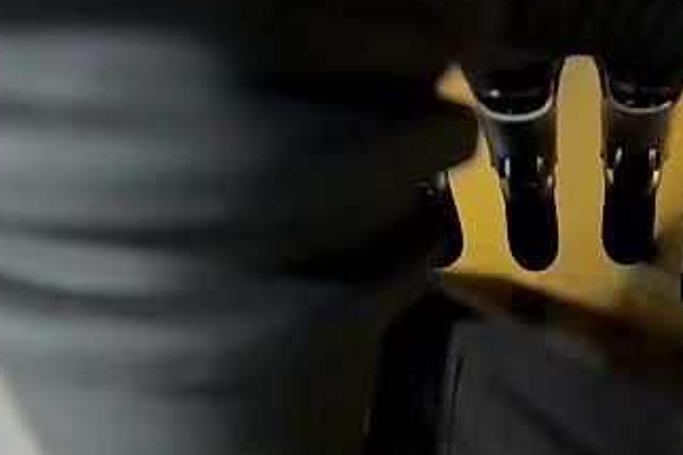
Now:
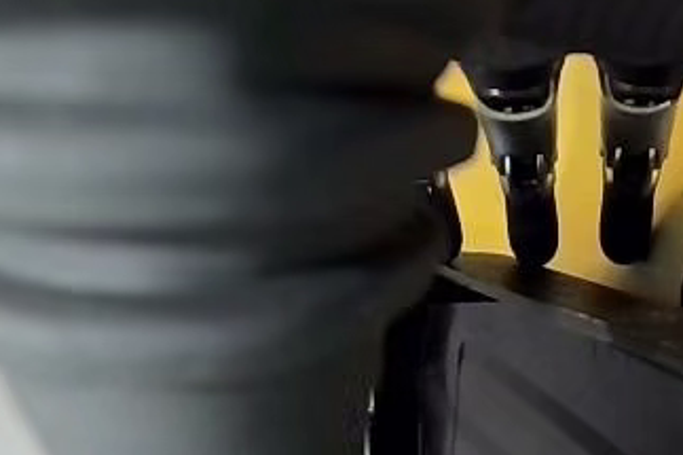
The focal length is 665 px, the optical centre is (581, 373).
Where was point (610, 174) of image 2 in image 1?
on the gripper
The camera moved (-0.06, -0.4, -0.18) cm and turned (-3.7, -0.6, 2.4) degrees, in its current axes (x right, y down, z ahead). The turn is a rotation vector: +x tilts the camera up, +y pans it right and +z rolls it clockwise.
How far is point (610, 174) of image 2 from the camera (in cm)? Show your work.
In image 1: it moves with the camera, so can't triangulate
Depth by eye ~ 15.2 cm
